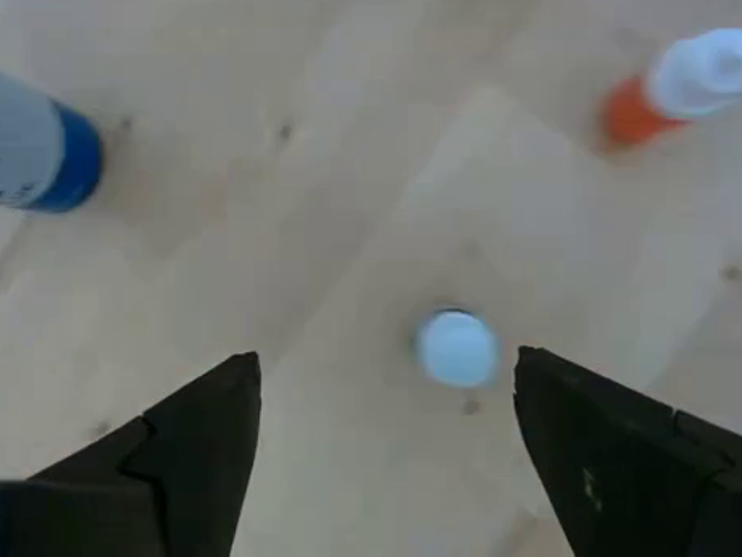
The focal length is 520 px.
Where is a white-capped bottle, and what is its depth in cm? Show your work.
Location: (458, 347)
Endpoints: (457, 310), (457, 388)
Span in pixels = 388 - 310 = 78 px
Actual span ~ 2.0 cm
Distance = focal length * actual span / span in pixels = 520 * 2.0 / 78 = 13.3 cm
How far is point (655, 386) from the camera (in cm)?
15.8
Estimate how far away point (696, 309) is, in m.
0.157
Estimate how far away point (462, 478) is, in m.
0.162
